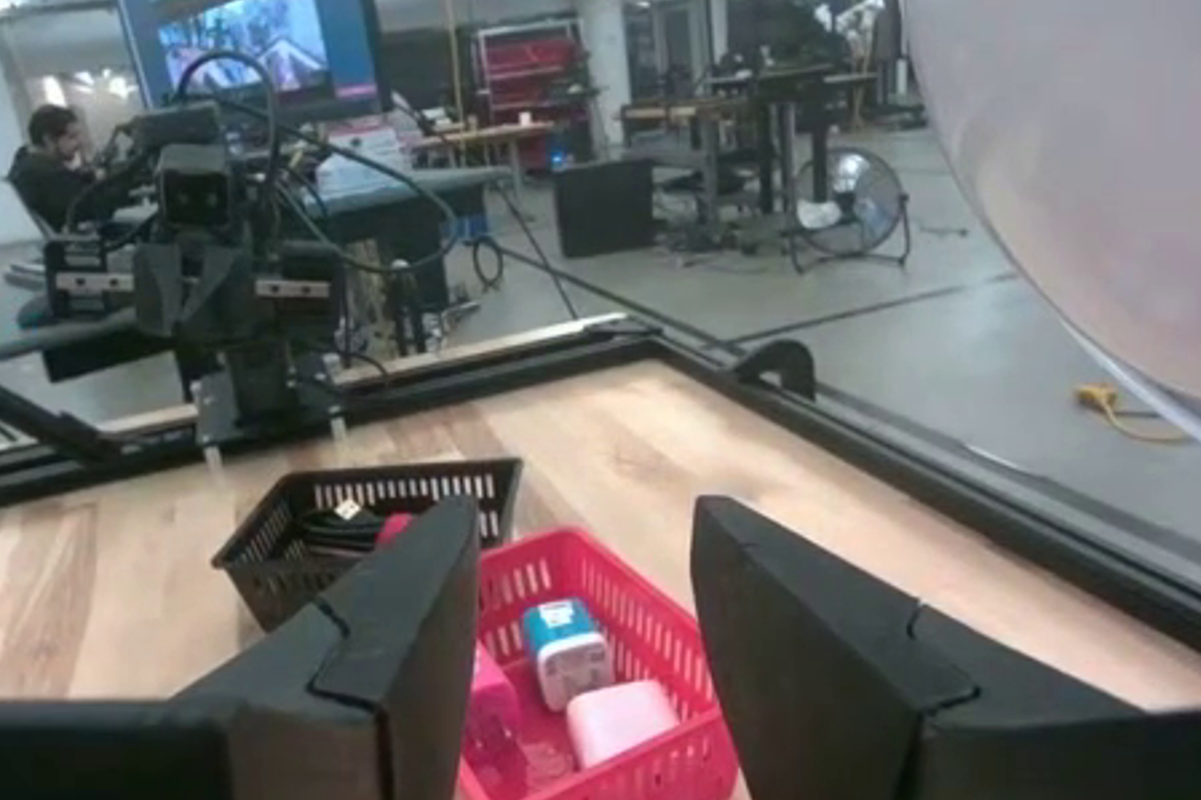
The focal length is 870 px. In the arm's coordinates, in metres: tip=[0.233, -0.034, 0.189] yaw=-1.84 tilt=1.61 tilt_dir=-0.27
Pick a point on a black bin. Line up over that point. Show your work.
Black bin: at (279, 573)
Where the gripper would land: below the image
Error right in the image ≈ -0.145 m
Error up in the image ≈ 0.297 m
Image right, in the arm's axes = (cos(yaw), sin(yaw)) = (cos(-1.84), sin(-1.84)) = (-0.266, -0.964)
Image up, in the arm's axes = (-sin(yaw), cos(yaw)) = (0.964, -0.266)
Move = error right * image right + error up * image up = -0.145 * (-0.266, -0.964) + 0.297 * (0.964, -0.266) = (0.325, 0.061) m
Goal = tip + move = (0.233, -0.034) + (0.325, 0.061) = (0.558, 0.027) m
Length of the move = sqrt(0.325^2 + 0.061^2) = 0.331 m
Lined up already (within 0.02 m)? 0.331 >= 0.02, so no
